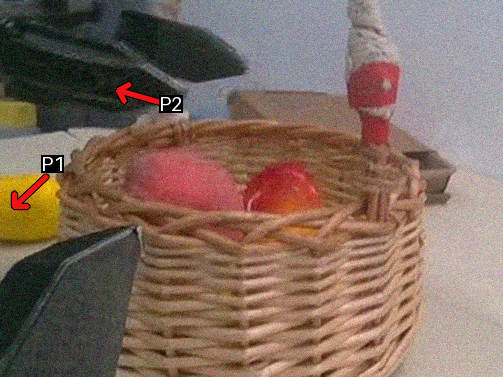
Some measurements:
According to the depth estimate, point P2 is 10.6 inches from the camera.
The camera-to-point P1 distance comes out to 17.8 inches.
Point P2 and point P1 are 8.8 inches apart.
